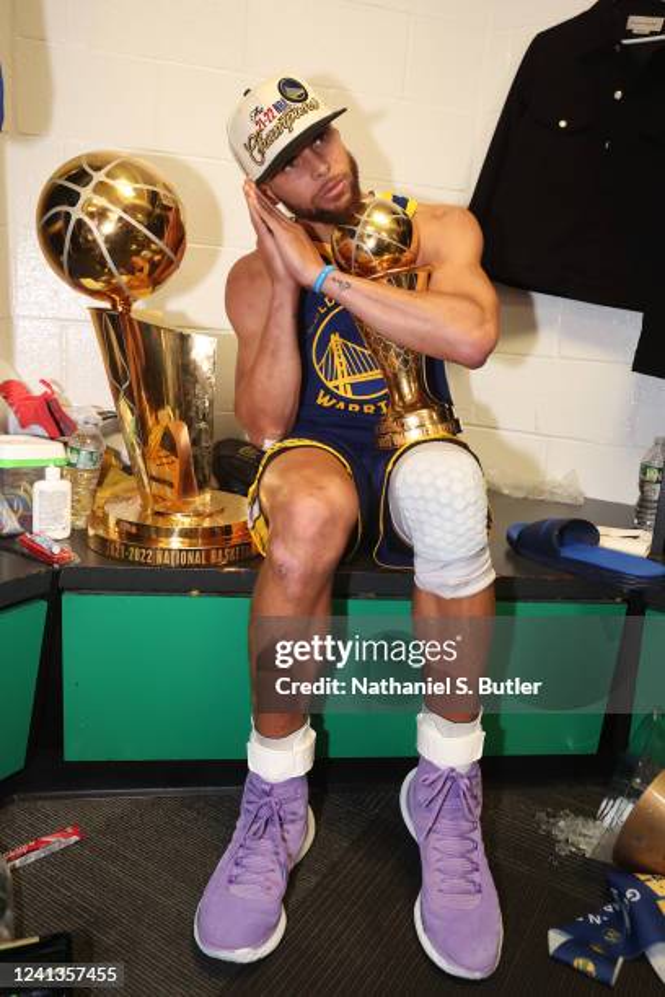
Which sits in front relative to the camera, the purple sneaker at (x=452, y=870) or the bottle of water on table at (x=83, y=466)?
a: the bottle of water on table
b: the purple sneaker
Answer: b
I need the actual distance from the white championship hat at (x=276, y=124) to the bottle of water on table at (x=83, y=466), not the on-screen one.
a: 1.1 metres
b: 0.4 metres
c: 0.6 metres
Answer: c
What is the distance between the camera and the white championship hat at (x=276, y=124)?
a: 0.7 metres
b: 1.1 metres
c: 1.7 metres
d: 2.6 metres
Answer: c
how far away is the larry o'brien trophy at (x=142, y=364) from the camera in this shot
a: 0.5 metres
b: 1.0 metres
c: 1.8 metres
Answer: c
What's the range from the camera to the point at (x=178, y=781)?
a: 1.9 metres
b: 3.0 metres
Answer: a
